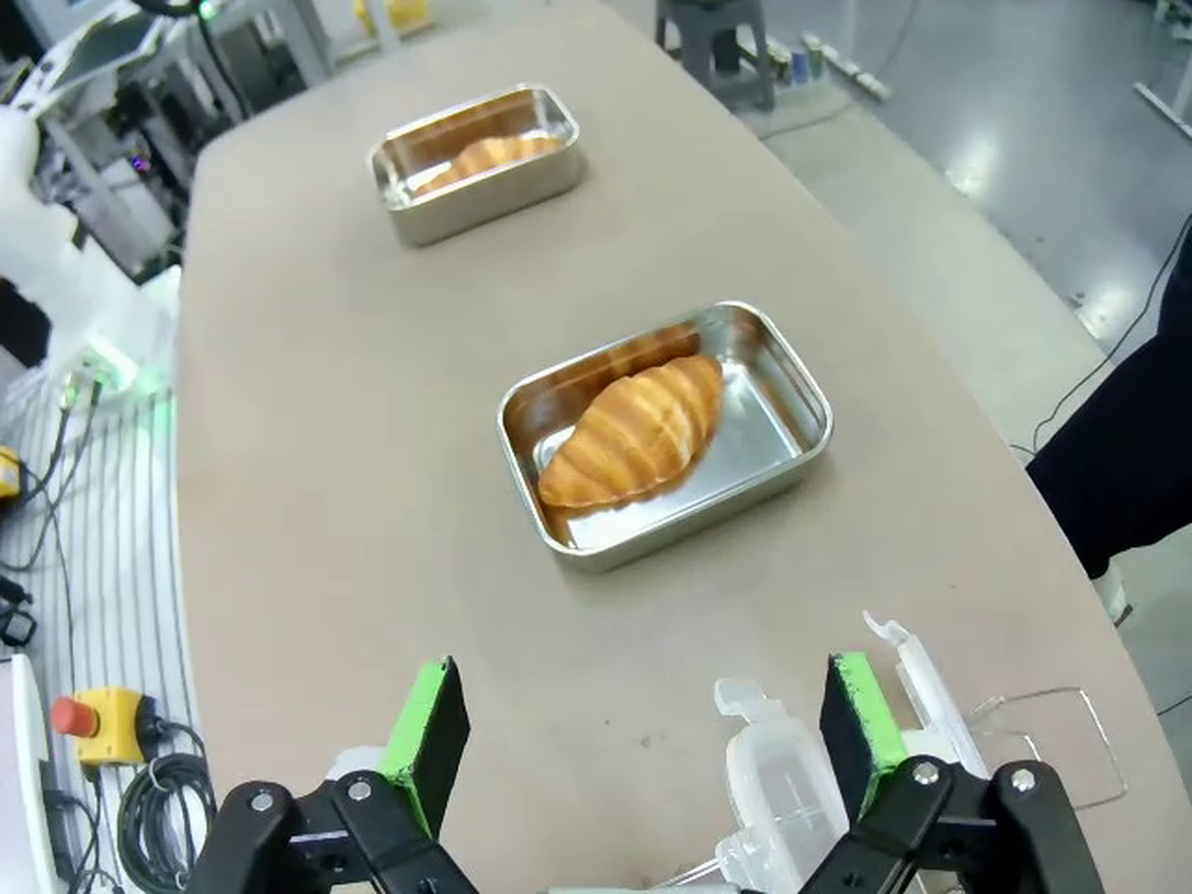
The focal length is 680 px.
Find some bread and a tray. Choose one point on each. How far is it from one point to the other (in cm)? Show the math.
Bread: at (647, 427), depth: about 40.8 cm
Tray: at (775, 418), depth: about 44.5 cm
Offset in the image plane: about 9.1 cm
Depth offset = 44.5 - 40.8 = 3.7 cm
Total distance = sqrt(offset in the image plane^2 + depth offset^2) = sqrt(9.1^2 + 3.7^2) = 9.8 cm
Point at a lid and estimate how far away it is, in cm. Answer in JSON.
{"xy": [792, 792], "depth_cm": 33.4}
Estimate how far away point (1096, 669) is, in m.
0.331
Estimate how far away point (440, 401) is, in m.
0.491
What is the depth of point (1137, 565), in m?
1.139
